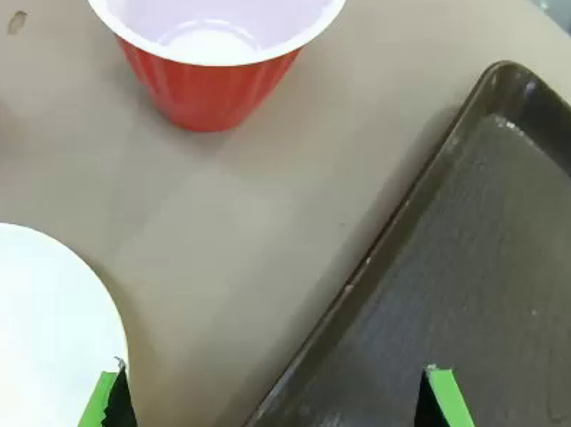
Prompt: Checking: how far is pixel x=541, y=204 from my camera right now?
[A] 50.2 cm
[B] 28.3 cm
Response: B

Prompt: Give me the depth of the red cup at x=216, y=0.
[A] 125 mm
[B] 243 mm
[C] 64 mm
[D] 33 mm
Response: B

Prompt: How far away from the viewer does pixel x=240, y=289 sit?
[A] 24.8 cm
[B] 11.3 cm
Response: A

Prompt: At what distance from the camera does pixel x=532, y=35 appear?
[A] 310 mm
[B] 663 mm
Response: A

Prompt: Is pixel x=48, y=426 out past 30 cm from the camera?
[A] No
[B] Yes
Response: A

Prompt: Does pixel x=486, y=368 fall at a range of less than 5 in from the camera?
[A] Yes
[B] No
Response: B

